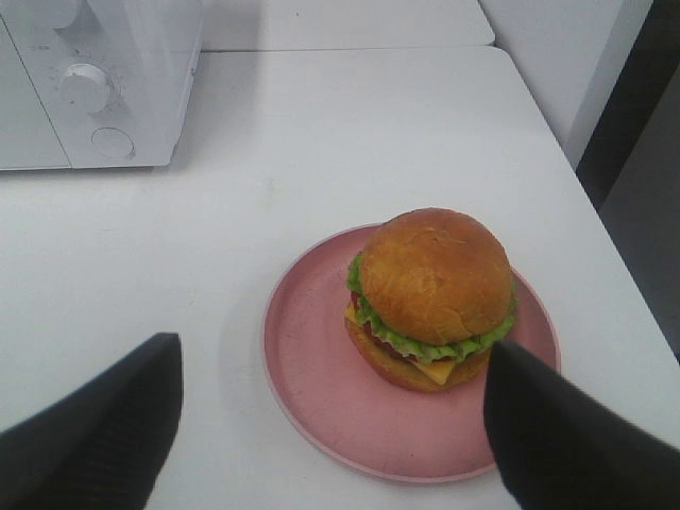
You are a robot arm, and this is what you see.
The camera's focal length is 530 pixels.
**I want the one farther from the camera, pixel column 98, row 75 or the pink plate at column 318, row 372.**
pixel column 98, row 75

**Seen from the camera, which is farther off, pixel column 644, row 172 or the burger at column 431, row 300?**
pixel column 644, row 172

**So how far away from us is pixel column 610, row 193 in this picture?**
roughly 1104 mm

